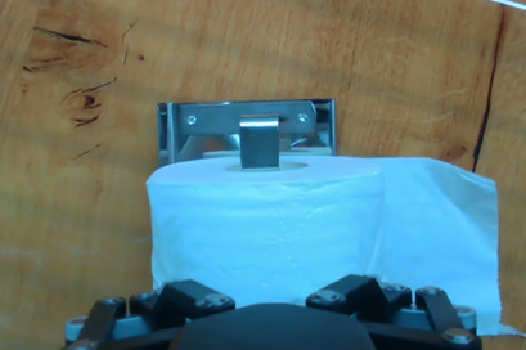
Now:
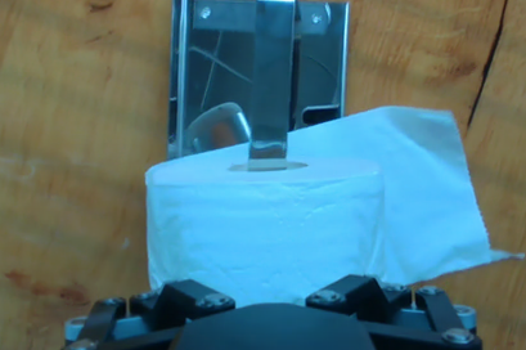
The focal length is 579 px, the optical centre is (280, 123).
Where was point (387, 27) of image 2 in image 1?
[375, 116]
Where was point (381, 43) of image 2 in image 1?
[369, 132]
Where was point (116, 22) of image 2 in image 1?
[103, 134]
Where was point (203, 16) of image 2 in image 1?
[190, 122]
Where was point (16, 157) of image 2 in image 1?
[13, 278]
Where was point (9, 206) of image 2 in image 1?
[10, 327]
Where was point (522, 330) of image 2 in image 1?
out of view
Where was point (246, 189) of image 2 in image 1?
moved
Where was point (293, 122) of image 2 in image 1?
hidden
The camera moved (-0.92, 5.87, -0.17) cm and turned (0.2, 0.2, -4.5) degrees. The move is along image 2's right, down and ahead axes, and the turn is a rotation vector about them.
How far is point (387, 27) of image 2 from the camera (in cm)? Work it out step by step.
Match in image 1: (375, 116)
Lens distortion: small
Corrected for the turn = (375, 116) rotated by (-0.2, -0.2, 4.5) degrees = (373, 125)
Shift in y = 125 - 27 = 98 px
Pixels from centre = 125 - 123 = 2 px
Depth = (focal length * move down - pixels from centre * move ahead) / shift = (579 * 5.87 - 2 * (-0.17)) / 98 = (3398.73 - (-0.34)) / 98 = 3399.07 / 98 = 34.7 cm
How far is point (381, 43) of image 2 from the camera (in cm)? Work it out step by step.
Match in image 1: (369, 132)
Lens distortion: small
Corrected for the turn = (369, 132) rotated by (-0.2, -0.2, 4.5) degrees = (366, 141)
Shift in y = 141 - 43 = 98 px
Pixels from centre = 141 - 123 = 18 px
Depth = (focal length * move down - pixels from centre * move ahead) / shift = (579 * 5.87 - 18 * (-0.17)) / 98 = (3398.73 - (-3.06)) / 98 = 3401.79 / 98 = 34.7 cm
